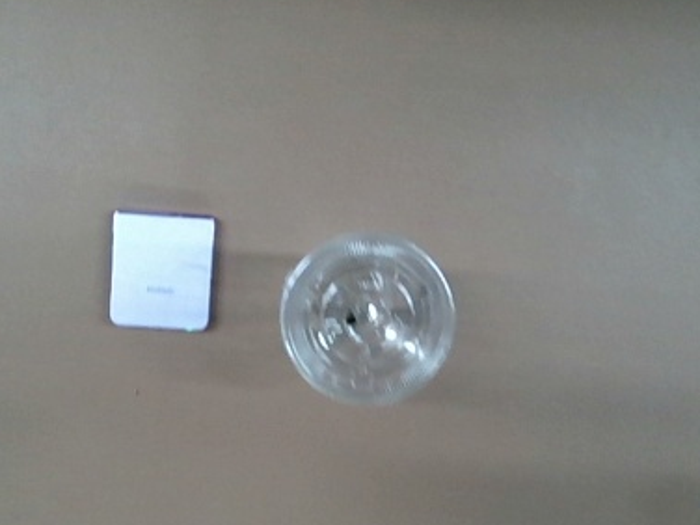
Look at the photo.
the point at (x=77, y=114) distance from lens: 527 mm.
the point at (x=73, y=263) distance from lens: 534 mm.
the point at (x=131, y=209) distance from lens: 536 mm.
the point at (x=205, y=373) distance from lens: 549 mm.
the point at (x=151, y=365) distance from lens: 545 mm.
